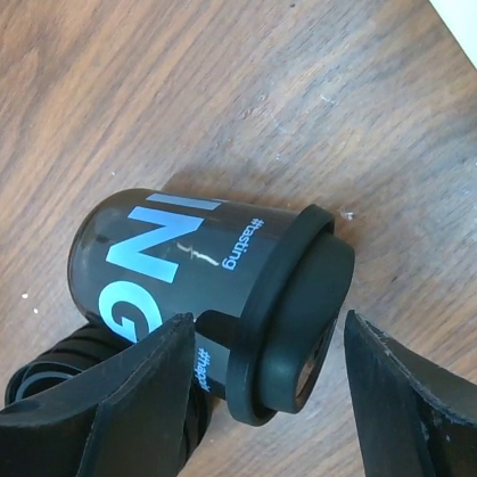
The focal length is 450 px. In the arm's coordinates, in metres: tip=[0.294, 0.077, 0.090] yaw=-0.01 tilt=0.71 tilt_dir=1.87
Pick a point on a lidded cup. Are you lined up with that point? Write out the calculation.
Lidded cup: pixel (184, 264)
Going straight down, the gripper lands at: (268, 324)
Error right in the image ≈ -0.032 m
Error up in the image ≈ 0.018 m
Image right, in the arm's axes = (cos(yaw), sin(yaw)) = (cos(-0.01), sin(-0.01)) = (1.000, -0.010)
Image up, in the arm's axes = (-sin(yaw), cos(yaw)) = (0.010, 1.000)
Move = error right × image right + error up × image up = -0.032 × (1.000, -0.010) + 0.018 × (0.010, 1.000) = (-0.032, 0.018) m
Goal = tip + move = (0.294, 0.077) + (-0.032, 0.018) = (0.262, 0.095) m
Length of the move = √((-0.032)² + 0.018²) = 0.037 m
Lined up (within 0.02 m)? 0.037 ≥ 0.02, so no
